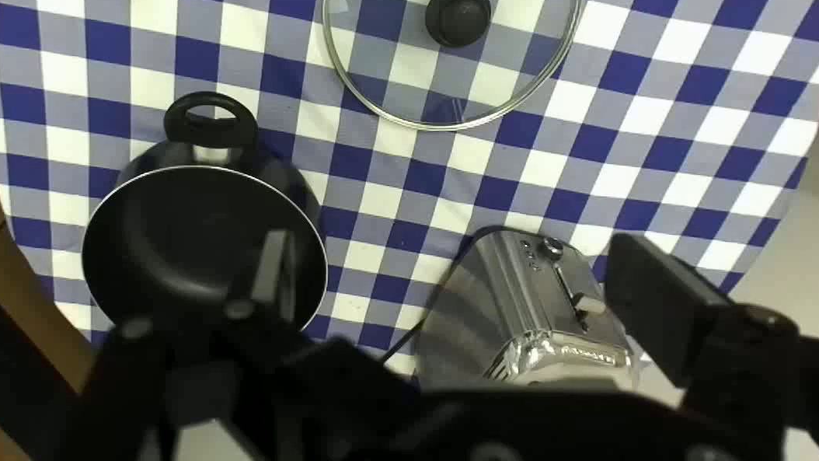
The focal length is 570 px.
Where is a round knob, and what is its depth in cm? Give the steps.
Position in the image: (458, 9)
Opposite edges: (426, 14), (490, 14)
Size in the image = 490 - 426 = 64 px
Actual size ≈ 5.8 cm
Distance = focal length · actual size / size in the image = 570 · 5.8 / 64 = 51.7 cm
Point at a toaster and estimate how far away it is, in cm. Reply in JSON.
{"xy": [521, 328], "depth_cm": 56.0}
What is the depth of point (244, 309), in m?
0.11
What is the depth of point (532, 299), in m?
0.58
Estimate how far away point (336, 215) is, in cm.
68.0
